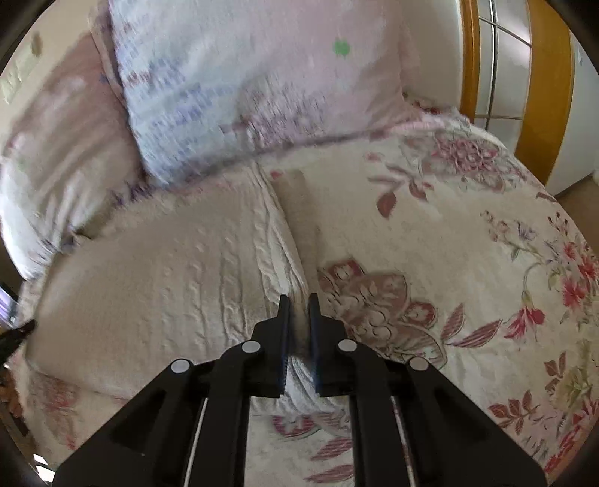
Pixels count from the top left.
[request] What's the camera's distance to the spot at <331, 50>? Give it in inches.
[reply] 7.7in
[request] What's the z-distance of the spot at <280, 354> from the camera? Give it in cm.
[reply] 7.6cm
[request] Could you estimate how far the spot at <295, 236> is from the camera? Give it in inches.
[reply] 7.4in
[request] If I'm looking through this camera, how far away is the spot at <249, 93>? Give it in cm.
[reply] 22.3cm
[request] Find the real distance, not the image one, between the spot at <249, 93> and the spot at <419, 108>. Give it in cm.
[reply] 30.1cm
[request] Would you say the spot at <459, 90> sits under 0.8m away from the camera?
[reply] yes
